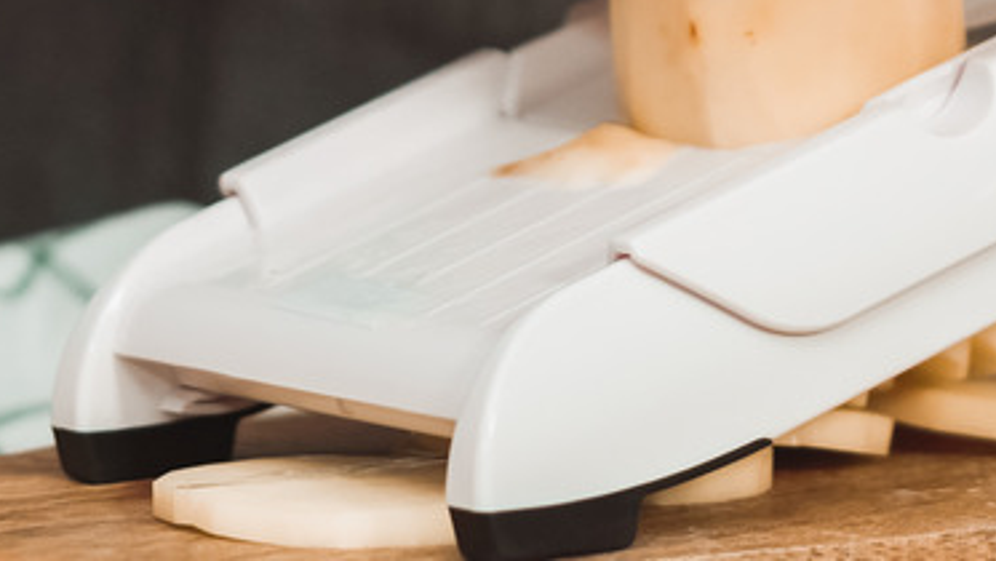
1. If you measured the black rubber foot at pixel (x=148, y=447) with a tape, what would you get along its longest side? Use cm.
3.8
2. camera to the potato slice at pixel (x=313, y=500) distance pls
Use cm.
63.0
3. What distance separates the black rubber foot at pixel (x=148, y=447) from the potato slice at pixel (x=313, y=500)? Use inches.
2.2
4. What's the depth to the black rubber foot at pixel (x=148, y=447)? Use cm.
67.2
